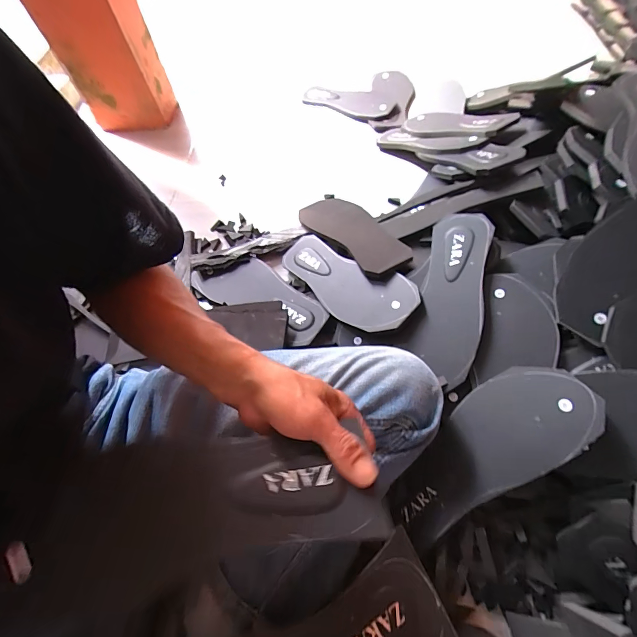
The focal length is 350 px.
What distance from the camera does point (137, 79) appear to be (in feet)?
2.647

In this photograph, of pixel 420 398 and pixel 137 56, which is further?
pixel 137 56

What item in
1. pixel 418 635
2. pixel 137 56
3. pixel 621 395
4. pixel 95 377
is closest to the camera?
pixel 418 635

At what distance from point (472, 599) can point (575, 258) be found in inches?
15.21

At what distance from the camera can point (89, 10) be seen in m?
0.692

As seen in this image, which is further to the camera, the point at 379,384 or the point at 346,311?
the point at 346,311

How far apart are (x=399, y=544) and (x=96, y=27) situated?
104.0cm

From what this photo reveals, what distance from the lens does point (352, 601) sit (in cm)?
29.8

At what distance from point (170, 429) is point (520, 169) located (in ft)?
2.008

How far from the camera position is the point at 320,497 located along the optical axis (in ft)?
0.795

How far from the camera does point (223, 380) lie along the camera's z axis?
28.3cm

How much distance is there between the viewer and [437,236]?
0.499 metres

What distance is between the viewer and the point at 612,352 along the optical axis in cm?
36.8

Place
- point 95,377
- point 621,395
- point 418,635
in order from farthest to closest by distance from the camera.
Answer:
point 95,377 > point 621,395 > point 418,635

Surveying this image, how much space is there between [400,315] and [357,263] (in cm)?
11.5

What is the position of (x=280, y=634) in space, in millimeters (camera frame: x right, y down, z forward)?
(-30, 249, 283)

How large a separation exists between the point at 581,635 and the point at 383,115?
846 mm

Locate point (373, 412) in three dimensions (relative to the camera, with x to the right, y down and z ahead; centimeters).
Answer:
(5.3, 8.9, 33.7)

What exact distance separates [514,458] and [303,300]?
336mm

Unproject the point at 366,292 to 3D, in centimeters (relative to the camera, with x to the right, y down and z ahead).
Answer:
(7.0, -3.8, 50.9)

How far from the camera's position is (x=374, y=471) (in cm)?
24.3

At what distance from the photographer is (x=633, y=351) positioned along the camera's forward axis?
35.5cm

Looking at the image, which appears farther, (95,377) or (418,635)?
(95,377)
